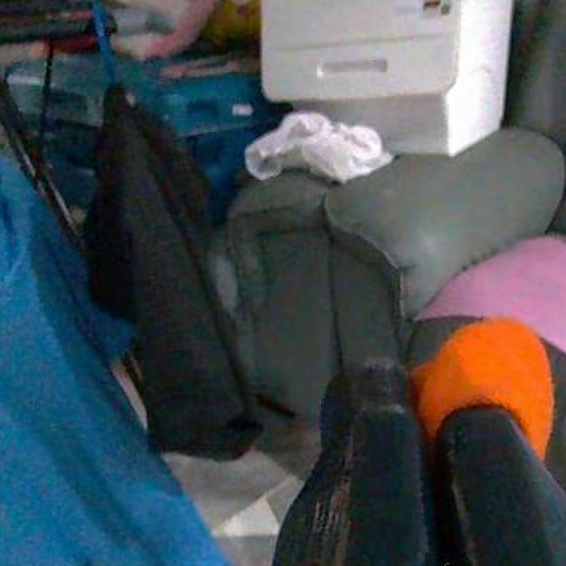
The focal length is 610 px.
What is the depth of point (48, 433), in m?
0.607
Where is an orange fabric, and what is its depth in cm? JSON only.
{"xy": [493, 364], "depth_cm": 8.5}
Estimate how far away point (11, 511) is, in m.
0.601
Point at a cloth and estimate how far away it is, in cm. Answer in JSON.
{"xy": [340, 150], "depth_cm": 99.8}
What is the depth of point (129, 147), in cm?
63.2
